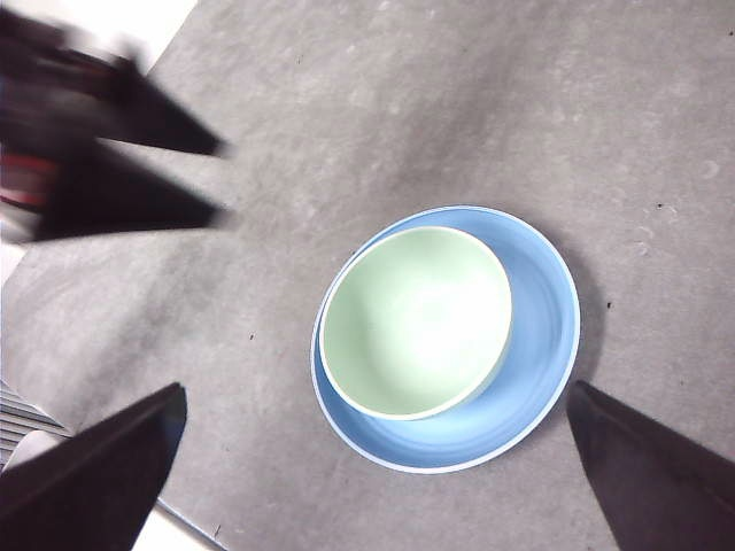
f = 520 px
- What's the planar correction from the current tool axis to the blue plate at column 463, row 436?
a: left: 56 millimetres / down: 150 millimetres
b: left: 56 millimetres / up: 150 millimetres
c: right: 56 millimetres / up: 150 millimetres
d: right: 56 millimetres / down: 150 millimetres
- d
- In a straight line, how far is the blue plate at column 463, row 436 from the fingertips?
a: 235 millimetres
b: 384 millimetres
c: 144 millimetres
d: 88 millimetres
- a
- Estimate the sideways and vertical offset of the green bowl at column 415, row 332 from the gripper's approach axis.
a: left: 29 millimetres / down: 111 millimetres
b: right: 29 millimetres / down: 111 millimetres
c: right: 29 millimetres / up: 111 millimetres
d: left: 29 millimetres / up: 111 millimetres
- b
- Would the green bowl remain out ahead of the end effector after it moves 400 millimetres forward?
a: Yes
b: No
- b
